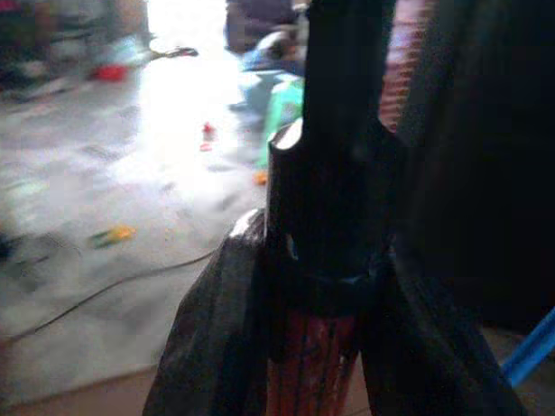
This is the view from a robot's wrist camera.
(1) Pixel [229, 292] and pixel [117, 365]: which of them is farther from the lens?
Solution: pixel [117, 365]
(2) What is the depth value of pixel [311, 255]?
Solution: 6.4 cm
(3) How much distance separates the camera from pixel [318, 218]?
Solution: 6.1 cm
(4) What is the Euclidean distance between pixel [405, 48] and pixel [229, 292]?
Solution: 82.1 cm
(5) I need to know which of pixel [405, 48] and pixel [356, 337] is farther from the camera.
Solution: pixel [405, 48]
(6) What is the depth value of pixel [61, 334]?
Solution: 95.7 cm
